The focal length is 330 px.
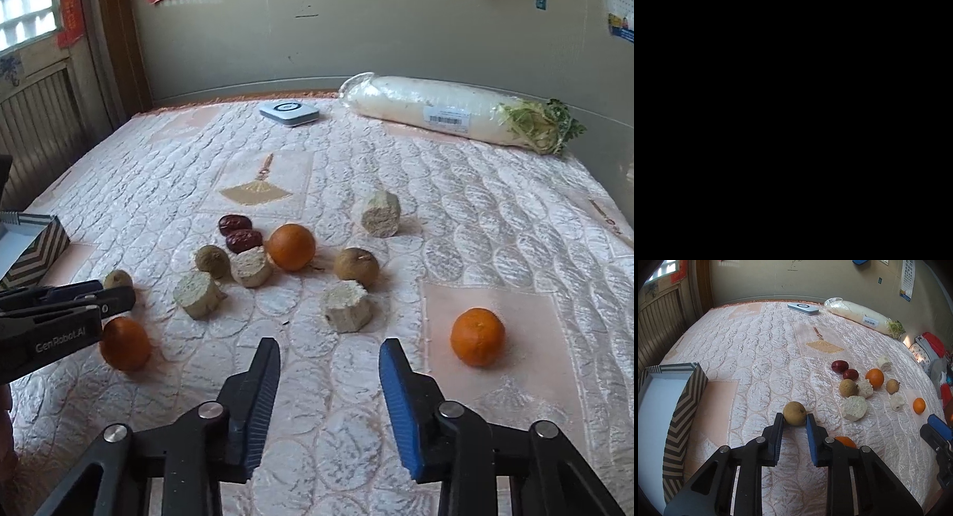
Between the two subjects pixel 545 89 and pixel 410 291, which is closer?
pixel 410 291

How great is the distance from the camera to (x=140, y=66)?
0.686 metres

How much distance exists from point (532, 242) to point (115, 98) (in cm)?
91.8

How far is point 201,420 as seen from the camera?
71 millimetres

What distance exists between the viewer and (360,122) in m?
0.430

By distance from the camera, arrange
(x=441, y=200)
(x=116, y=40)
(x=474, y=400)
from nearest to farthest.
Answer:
(x=474, y=400), (x=441, y=200), (x=116, y=40)

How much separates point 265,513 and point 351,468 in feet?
0.153

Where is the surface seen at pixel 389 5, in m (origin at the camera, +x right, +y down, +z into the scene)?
(0.159, -0.569, 0.556)

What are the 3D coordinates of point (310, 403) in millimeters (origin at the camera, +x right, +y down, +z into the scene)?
(-4, 75, 157)

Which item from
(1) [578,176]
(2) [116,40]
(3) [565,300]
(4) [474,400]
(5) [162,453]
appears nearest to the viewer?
(5) [162,453]

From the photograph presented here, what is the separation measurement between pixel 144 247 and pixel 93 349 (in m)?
0.108

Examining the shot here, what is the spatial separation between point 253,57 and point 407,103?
506 millimetres

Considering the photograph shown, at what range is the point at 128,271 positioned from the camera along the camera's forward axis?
0.241 metres

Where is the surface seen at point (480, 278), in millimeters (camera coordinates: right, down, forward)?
(116, 14, 210)

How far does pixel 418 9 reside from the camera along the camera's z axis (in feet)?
1.807

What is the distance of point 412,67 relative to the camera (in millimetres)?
653

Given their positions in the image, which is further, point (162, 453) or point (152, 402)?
point (152, 402)

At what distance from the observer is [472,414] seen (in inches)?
2.77

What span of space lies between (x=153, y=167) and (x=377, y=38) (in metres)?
0.574

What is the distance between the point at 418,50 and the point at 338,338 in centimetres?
72.1

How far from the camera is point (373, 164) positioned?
33.6 cm

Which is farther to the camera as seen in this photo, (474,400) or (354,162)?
(354,162)

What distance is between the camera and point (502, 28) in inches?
20.85
